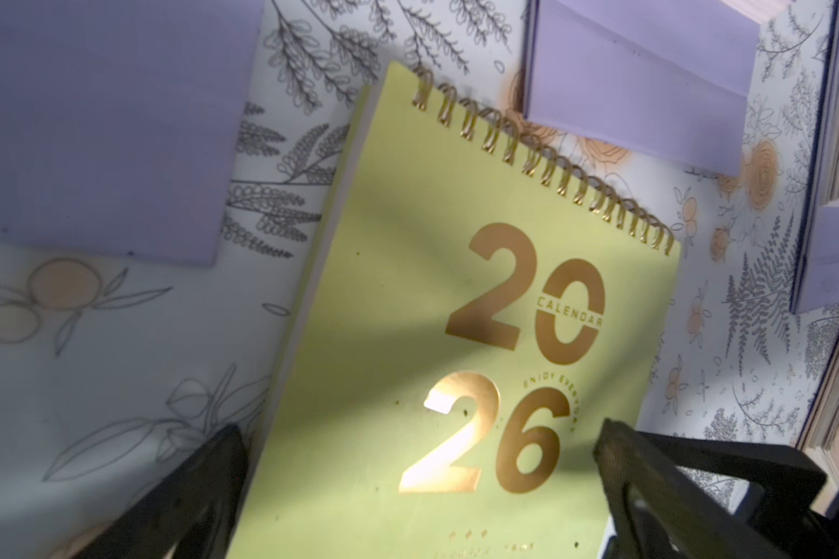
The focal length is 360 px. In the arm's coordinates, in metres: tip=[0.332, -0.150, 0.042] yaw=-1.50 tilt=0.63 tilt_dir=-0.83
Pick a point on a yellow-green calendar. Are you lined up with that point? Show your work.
Yellow-green calendar: at (480, 310)
Where the gripper would land if lowered vertically: (400, 416)
Gap right in the image ≈ 0.028 m
Gap up in the image ≈ 0.026 m
Image right, in the arm's axes = (cos(yaw), sin(yaw)) = (cos(-1.50), sin(-1.50)) = (0.071, -0.997)
Image up, in the arm's axes = (-sin(yaw), cos(yaw)) = (0.997, 0.071)
Move = gap right × image right + gap up × image up = 0.028 × (0.071, -0.997) + 0.026 × (0.997, 0.071) = (0.028, -0.026) m
Goal = tip + move = (0.332, -0.150) + (0.028, -0.026) = (0.360, -0.176) m
Length of the move = √(0.028² + (-0.026)²) = 0.038 m
Lined up (within 0.02 m)? 0.038 ≥ 0.02, so no
